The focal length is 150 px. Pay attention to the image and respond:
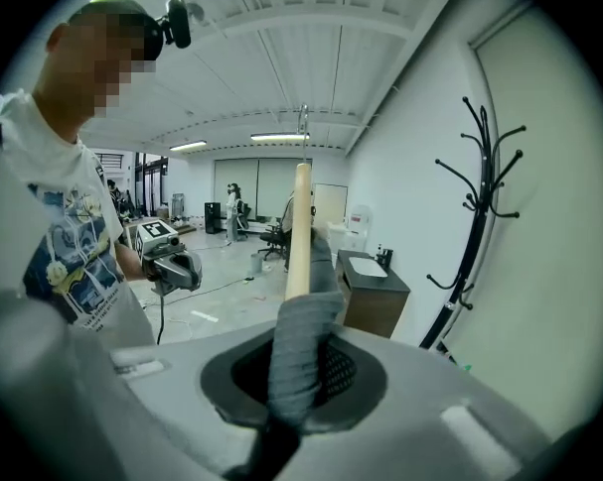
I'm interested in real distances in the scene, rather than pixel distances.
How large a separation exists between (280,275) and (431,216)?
2192 millimetres

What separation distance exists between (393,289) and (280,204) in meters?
4.02

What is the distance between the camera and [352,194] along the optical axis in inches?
129.75

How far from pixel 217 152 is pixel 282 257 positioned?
4.25 metres

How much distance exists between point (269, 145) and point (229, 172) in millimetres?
1582

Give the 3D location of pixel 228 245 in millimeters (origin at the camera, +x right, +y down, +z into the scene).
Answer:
(-1841, 124, 3586)

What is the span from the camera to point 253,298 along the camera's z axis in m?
1.84

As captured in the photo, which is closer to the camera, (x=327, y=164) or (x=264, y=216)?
(x=327, y=164)

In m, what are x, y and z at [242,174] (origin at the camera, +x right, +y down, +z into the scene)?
(-1.874, -2.143, 4.412)

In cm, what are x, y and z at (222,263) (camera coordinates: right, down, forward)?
(-151.9, 43.5, 265.1)

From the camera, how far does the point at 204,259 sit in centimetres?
268.8

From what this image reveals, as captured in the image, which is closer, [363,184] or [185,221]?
[363,184]

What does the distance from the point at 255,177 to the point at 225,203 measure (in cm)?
140.0

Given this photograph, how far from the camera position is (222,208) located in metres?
4.71

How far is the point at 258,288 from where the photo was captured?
2.07 metres

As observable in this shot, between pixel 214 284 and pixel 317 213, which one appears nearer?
pixel 214 284

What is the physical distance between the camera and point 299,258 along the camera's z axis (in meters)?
0.09

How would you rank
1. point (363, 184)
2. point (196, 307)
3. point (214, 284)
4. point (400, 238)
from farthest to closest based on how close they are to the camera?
1. point (363, 184)
2. point (214, 284)
3. point (196, 307)
4. point (400, 238)

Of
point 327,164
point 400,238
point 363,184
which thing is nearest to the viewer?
point 400,238

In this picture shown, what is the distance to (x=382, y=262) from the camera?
1.34m

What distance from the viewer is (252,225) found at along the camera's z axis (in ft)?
15.36

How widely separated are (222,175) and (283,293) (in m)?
4.53

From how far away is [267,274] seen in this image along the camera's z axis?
2476 millimetres
